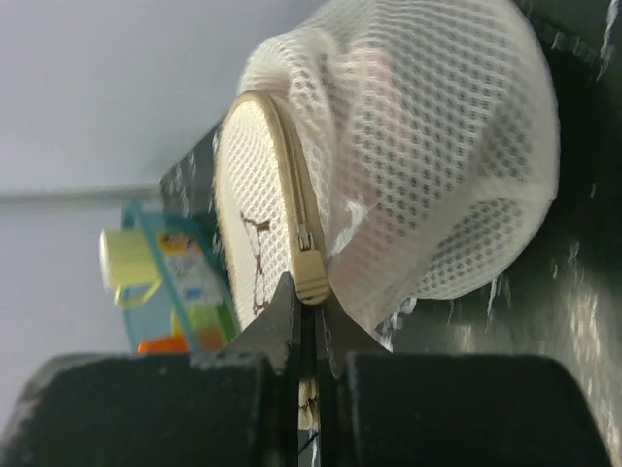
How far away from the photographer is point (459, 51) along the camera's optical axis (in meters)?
0.141

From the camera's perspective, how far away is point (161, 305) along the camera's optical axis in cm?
63.1

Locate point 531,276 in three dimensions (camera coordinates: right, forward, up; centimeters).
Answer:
(10.1, 17.7, -1.8)

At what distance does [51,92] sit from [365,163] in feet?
1.134

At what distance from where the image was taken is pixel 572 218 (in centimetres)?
16.0

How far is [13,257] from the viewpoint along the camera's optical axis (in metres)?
0.590

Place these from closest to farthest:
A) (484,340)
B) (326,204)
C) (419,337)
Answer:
(326,204) → (484,340) → (419,337)

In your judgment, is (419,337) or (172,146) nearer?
(419,337)

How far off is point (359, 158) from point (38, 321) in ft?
2.194

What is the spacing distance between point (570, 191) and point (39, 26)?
1.100 ft

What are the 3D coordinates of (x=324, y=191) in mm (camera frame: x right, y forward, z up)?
(3, 134, 16)

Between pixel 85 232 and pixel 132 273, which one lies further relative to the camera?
pixel 85 232

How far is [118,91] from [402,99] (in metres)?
0.322

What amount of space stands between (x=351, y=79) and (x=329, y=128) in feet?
0.071

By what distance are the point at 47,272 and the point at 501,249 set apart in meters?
0.687

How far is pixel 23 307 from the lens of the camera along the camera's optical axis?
0.591 m

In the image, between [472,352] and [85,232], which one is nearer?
[472,352]

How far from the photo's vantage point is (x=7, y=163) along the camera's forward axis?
49.8cm

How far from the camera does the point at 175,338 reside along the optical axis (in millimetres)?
417

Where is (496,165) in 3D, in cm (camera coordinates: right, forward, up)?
(7.0, 14.6, 2.8)

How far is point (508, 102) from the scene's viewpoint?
140mm

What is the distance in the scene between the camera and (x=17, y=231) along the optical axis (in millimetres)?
596

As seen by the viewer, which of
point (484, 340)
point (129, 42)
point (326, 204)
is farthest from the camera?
point (129, 42)
